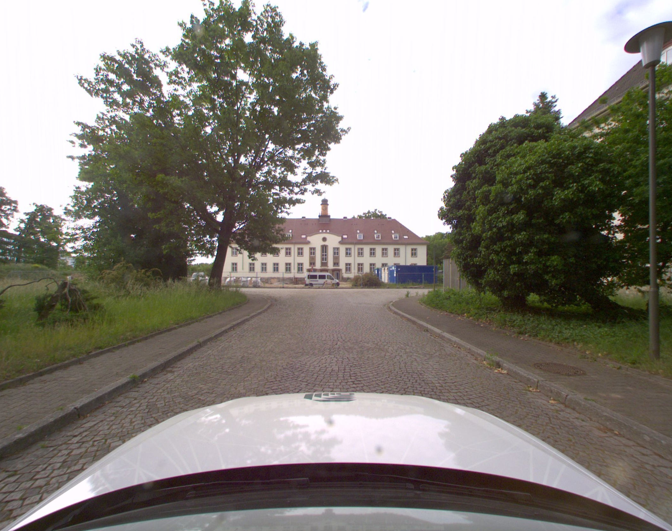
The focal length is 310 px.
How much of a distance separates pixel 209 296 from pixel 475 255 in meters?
10.6

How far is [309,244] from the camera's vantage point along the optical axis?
75.3 metres

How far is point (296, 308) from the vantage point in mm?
14804

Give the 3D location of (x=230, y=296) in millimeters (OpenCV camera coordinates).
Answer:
(-5652, 1669, 16231)

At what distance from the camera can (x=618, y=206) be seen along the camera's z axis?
763 centimetres

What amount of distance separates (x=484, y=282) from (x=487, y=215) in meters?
2.37

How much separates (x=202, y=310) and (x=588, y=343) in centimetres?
1098

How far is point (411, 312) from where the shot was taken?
1295 centimetres

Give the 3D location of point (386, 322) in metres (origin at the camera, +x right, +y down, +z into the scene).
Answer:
(1.71, 1.92, 10.51)

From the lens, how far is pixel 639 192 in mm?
6678

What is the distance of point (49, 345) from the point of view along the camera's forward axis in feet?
17.8

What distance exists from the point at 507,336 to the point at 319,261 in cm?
6807

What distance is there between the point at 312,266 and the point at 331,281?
103 feet

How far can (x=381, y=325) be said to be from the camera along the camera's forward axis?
977 cm

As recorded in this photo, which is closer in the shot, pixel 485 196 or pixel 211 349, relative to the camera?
pixel 211 349

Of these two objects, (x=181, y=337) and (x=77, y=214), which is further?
(x=77, y=214)

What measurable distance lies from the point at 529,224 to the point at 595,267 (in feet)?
6.26

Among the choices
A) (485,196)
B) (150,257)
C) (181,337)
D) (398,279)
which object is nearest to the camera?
(181,337)

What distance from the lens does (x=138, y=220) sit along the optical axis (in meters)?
22.4

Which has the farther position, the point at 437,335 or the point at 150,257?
the point at 150,257

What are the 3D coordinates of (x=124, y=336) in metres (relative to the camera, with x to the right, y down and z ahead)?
(-4.68, 1.55, 6.58)

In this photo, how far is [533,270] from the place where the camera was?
8.25 meters

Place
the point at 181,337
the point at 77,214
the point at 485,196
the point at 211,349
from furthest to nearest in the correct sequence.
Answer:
1. the point at 77,214
2. the point at 485,196
3. the point at 181,337
4. the point at 211,349
